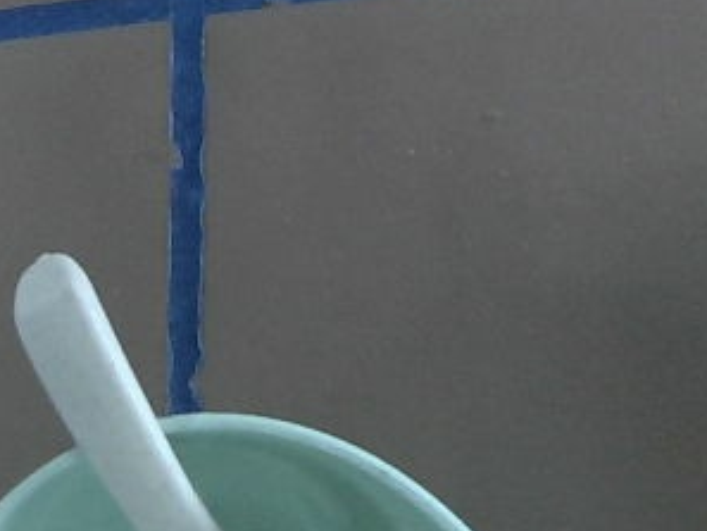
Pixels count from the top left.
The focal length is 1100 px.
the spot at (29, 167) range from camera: 30 cm
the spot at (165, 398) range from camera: 28 cm
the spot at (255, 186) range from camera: 28 cm
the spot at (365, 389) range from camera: 27 cm
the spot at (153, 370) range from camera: 28 cm
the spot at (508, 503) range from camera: 26 cm
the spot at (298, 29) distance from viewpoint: 29 cm
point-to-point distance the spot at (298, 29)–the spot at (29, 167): 8 cm
